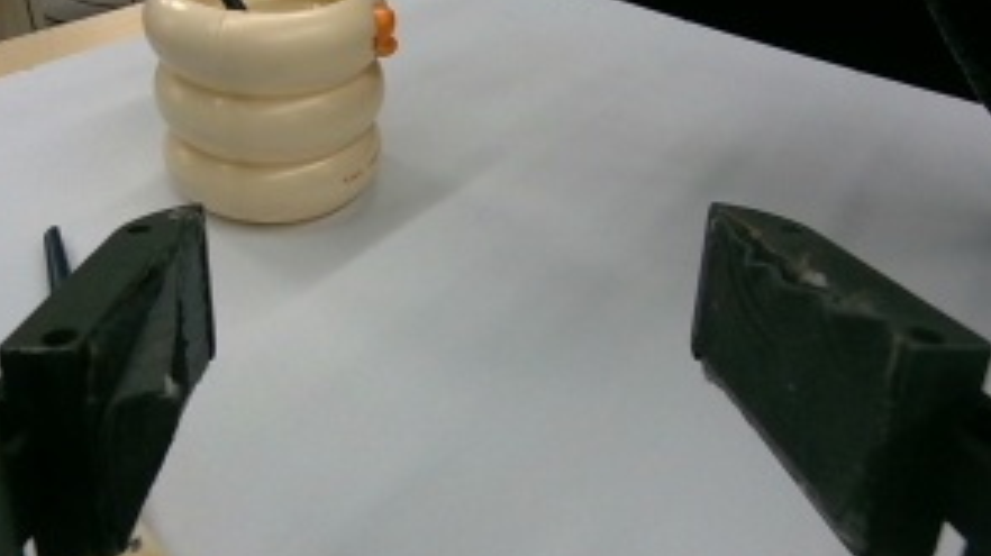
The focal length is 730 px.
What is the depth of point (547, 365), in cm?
27.5
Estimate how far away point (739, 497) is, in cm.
23.4
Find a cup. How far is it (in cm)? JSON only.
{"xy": [264, 72], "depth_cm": 28.2}
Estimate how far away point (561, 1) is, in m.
0.60
